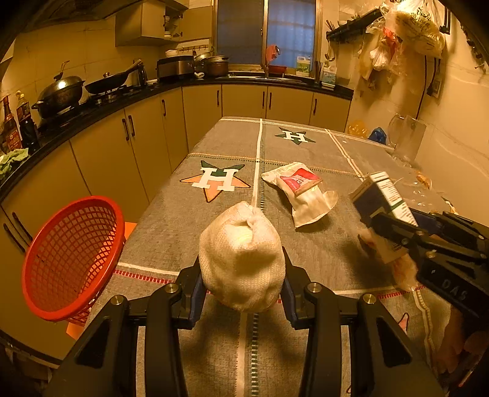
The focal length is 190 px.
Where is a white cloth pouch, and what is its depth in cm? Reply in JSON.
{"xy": [241, 259], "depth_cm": 7.5}
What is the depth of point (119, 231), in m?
0.181
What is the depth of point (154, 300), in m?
0.067
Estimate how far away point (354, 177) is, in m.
0.316
